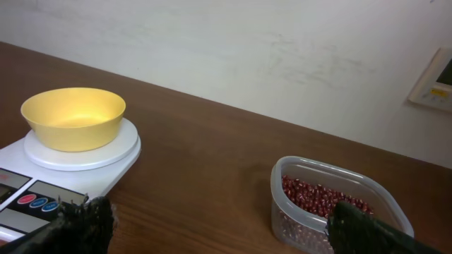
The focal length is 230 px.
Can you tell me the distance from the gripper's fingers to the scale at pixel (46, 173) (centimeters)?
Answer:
~28.0 centimeters
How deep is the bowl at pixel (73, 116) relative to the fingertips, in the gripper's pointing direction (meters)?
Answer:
~0.253 meters
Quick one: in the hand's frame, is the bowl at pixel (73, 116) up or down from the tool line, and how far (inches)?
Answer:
Down 2.3 inches
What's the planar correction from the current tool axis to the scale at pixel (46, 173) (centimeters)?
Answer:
Left 21.6 centimeters, then down 9.5 centimeters
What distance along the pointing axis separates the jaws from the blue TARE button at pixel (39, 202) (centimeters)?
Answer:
~11.7 centimeters
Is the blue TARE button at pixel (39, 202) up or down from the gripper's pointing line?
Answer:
Down
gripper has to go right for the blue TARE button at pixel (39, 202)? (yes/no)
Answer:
No
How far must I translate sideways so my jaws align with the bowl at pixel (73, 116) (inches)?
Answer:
Left 9.2 inches
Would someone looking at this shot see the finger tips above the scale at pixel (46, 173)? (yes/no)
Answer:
No
